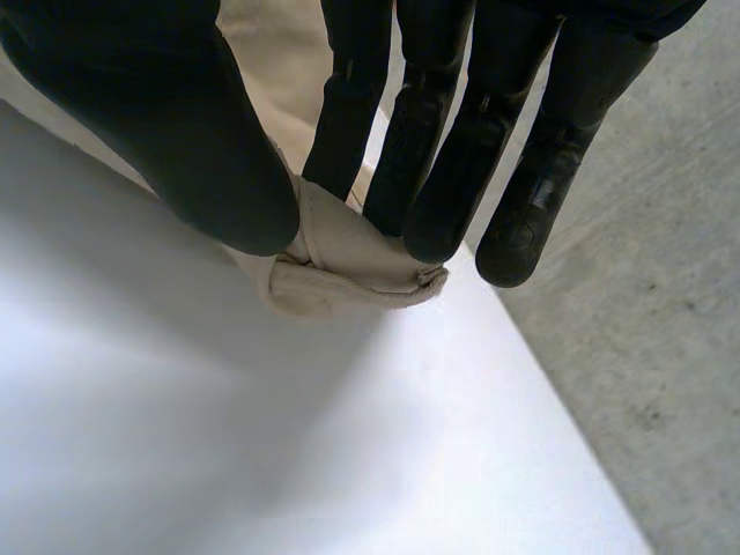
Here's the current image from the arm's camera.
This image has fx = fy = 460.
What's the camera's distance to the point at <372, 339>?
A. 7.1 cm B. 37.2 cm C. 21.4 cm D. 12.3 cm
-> B.
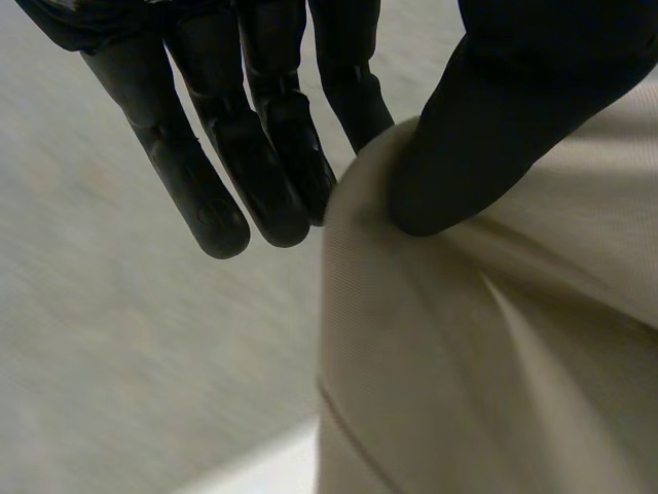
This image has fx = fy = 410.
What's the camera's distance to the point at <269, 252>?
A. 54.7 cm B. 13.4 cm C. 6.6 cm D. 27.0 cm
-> A.
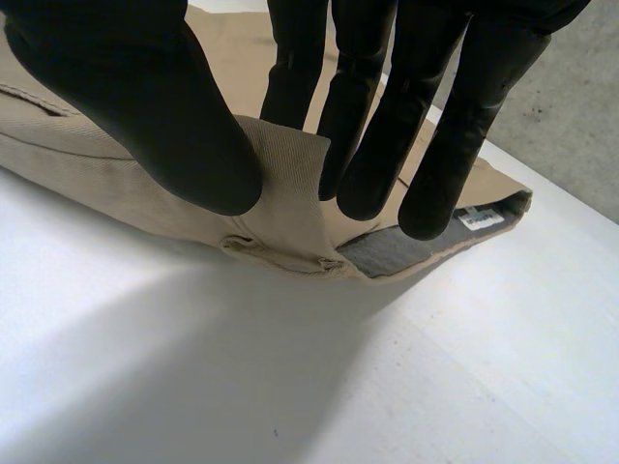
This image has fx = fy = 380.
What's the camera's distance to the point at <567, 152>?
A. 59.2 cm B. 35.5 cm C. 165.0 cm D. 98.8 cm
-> A.
